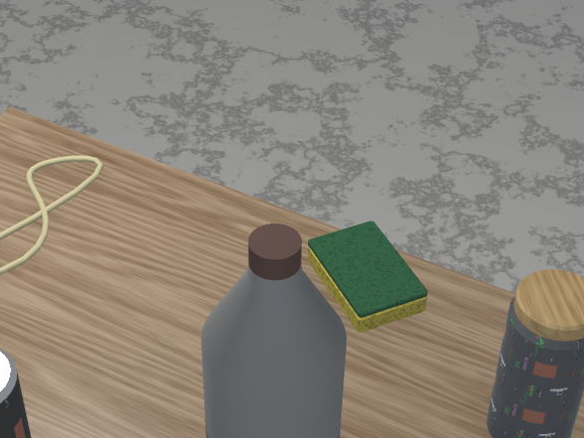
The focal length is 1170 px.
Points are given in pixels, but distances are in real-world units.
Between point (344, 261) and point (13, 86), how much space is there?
1.654 meters

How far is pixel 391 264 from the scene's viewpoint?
1055 mm

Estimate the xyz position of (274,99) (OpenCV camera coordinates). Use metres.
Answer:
(-0.038, -0.258, 2.521)

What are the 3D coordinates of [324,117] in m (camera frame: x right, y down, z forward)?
(0.069, -0.215, 2.474)

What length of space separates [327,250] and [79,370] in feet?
0.817

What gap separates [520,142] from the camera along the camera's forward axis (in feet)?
7.941

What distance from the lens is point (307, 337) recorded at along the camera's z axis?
2.195ft

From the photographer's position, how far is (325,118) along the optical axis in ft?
8.110

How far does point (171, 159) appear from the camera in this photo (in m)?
2.357

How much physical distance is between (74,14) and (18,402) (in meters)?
2.052

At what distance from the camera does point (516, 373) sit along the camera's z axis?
869 mm

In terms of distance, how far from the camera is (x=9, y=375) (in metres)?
0.821

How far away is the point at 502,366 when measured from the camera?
34.84 inches

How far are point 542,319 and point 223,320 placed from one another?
0.868 feet

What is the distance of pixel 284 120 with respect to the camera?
2464 mm

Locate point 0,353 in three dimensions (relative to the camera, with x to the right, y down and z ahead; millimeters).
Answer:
(-210, 97, 836)
